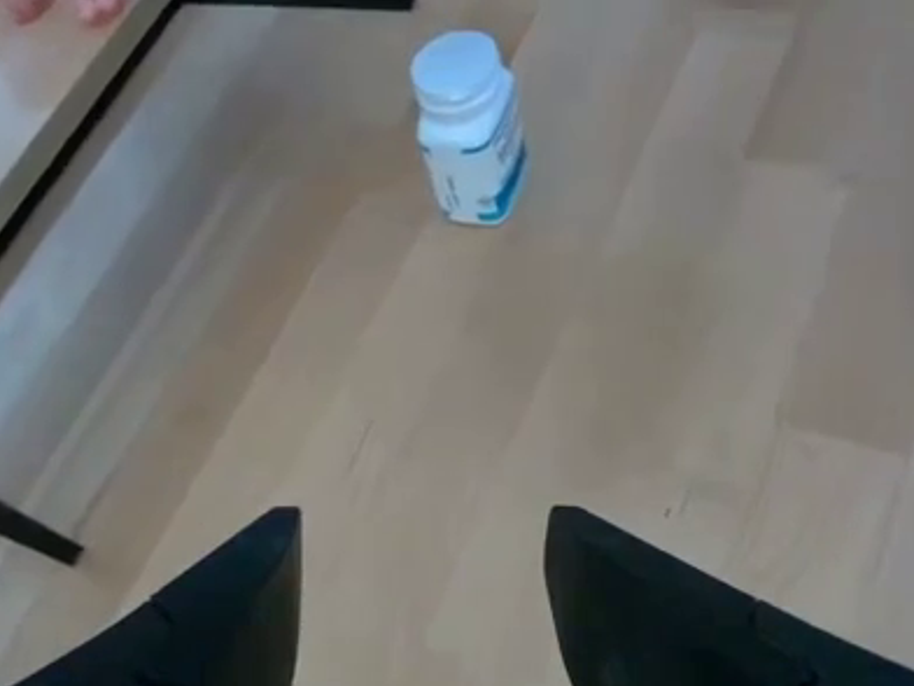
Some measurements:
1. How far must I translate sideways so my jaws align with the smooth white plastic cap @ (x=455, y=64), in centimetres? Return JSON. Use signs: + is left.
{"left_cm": -3.4}
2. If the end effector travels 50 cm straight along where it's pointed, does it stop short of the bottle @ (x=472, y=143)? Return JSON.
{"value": false}
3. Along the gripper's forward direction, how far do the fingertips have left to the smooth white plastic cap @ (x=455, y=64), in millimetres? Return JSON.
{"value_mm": 266}
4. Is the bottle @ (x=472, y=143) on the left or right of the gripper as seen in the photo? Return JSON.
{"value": "right"}
